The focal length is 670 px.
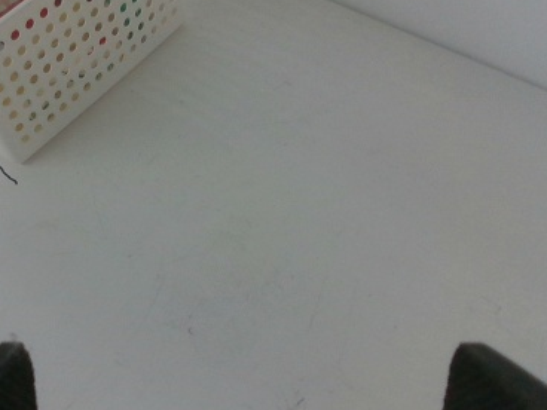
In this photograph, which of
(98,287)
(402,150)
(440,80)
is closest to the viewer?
(98,287)

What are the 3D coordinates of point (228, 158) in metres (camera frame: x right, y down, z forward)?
(-0.039, -0.041, 0.582)

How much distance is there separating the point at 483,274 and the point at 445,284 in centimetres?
2.9

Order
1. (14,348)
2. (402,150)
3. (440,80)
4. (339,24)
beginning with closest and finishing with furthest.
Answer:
(14,348) → (402,150) → (440,80) → (339,24)

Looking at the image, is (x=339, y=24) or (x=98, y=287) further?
(x=339, y=24)

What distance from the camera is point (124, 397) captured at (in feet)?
1.491

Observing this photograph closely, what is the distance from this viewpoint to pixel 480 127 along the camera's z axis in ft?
1.955

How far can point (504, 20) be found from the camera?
1.963ft

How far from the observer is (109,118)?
614mm

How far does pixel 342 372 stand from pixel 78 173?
0.282 m

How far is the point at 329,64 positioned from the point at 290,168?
0.432 ft

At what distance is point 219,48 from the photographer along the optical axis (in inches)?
26.18

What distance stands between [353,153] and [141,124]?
7.51 inches

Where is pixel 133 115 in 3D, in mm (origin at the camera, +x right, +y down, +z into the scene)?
(-130, -84, 614)

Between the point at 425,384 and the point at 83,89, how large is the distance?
1.253ft

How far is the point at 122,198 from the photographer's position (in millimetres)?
557

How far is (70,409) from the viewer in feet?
1.474

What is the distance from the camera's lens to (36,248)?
20.82 inches

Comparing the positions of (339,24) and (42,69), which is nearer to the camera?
(42,69)

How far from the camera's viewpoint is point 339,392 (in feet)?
1.500

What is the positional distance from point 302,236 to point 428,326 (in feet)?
0.373

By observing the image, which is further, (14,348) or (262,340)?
(262,340)

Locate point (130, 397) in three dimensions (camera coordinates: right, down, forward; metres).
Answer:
(-0.099, 0.133, 0.455)
